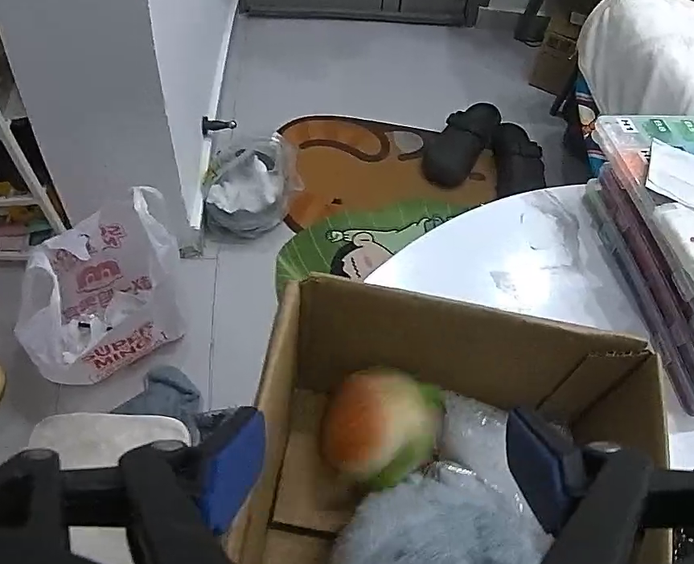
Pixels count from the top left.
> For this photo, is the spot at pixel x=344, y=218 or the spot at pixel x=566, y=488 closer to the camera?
spot at pixel x=566, y=488
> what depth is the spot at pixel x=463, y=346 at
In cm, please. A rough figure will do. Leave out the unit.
25
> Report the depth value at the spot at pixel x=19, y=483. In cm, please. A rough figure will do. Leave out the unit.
8
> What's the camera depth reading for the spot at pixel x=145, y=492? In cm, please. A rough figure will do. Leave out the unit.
8
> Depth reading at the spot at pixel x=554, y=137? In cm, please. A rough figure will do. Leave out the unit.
150
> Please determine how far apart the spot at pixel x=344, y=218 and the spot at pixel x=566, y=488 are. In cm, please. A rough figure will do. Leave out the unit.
121
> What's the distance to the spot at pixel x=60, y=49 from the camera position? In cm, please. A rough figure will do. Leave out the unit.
78
